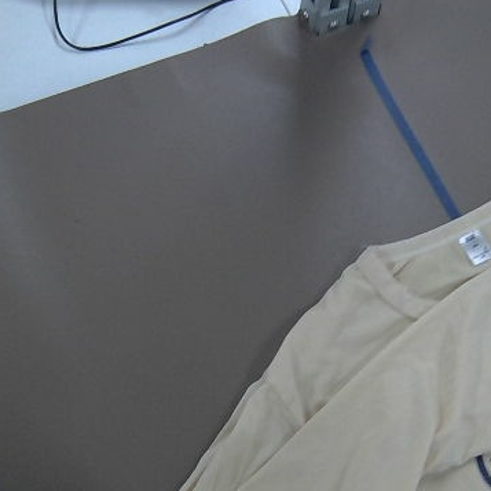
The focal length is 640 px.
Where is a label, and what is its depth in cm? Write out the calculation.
Pixel: (473, 242)
Edge pixels: (467, 233), (486, 262)
Size in pixels = √((486 − 467)² + (262 − 233)²) = 35 px
Real size ≈ 2.8 cm
Distance = focal length × real size ÷ size in pixels = 640 × 2.8 ÷ 35 = 51.2 cm
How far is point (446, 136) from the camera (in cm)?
54.1
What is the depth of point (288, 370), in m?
0.466
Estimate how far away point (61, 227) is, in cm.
49.0
